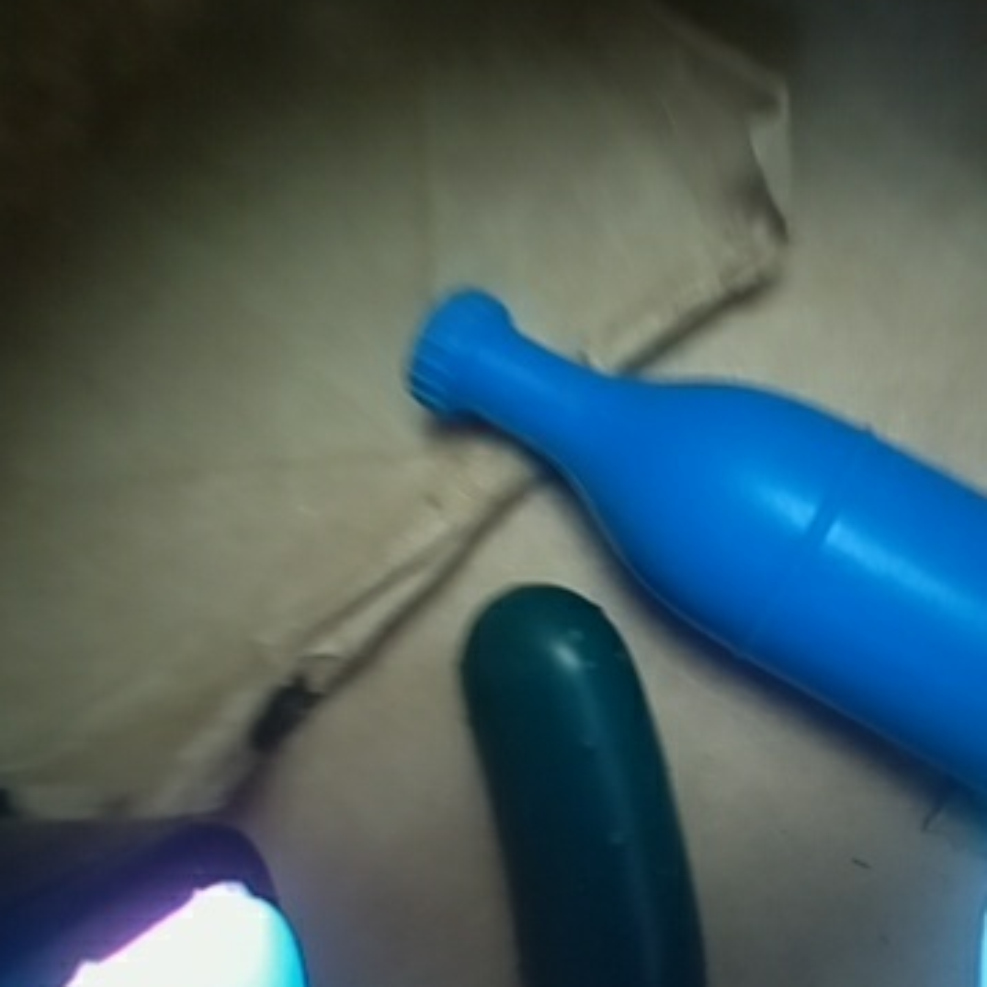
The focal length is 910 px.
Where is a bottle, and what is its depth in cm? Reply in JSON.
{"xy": [833, 558], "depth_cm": 10.6}
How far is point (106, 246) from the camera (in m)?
0.14
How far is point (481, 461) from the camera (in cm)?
13.0
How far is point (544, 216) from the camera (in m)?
0.14
